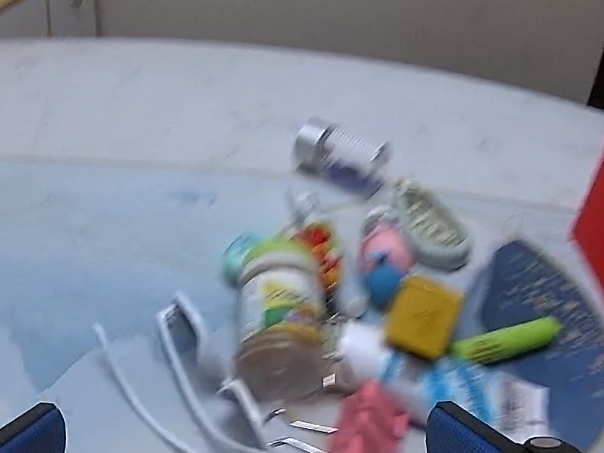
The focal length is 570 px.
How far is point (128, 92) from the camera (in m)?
0.548
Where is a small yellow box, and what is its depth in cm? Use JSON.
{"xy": [426, 310], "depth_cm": 25.4}
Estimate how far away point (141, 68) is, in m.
0.604
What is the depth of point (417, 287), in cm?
25.5
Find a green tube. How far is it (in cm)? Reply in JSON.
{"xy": [526, 337], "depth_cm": 30.0}
